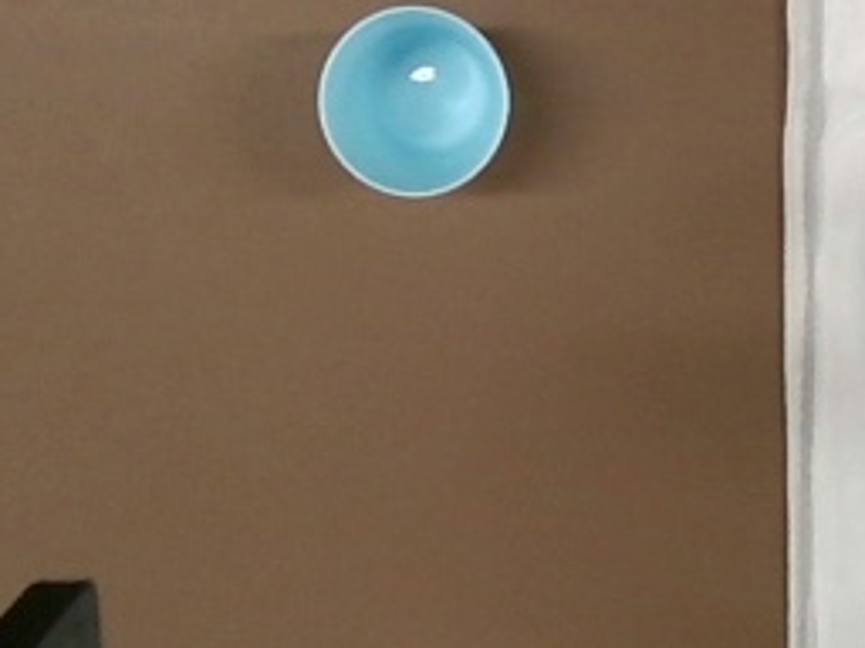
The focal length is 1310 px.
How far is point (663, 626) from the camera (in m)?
0.630
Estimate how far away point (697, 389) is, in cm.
62.1
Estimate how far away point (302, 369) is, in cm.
61.6
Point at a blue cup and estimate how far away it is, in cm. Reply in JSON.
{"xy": [410, 99], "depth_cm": 59.1}
